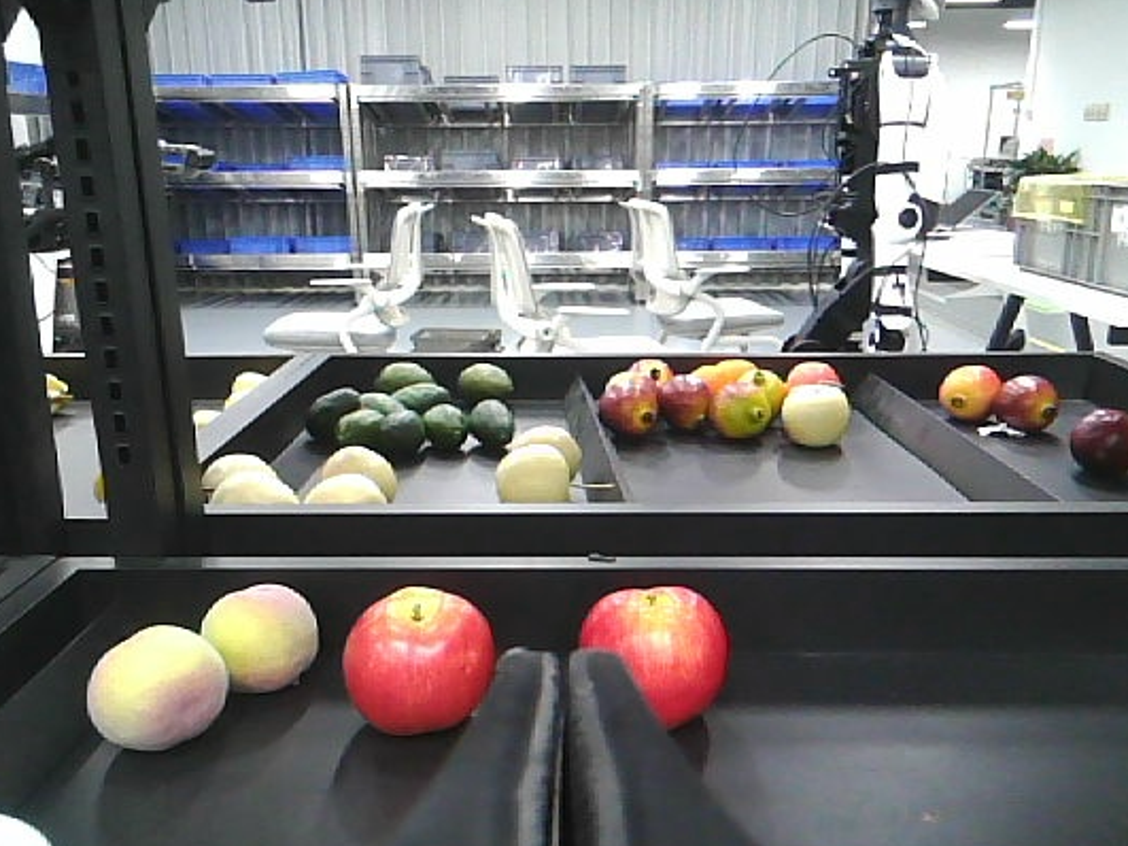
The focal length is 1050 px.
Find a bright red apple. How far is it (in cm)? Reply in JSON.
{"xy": [1024, 404], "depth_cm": 134.9}
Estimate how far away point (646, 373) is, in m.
1.453
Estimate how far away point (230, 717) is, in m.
0.719
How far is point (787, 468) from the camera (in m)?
1.248
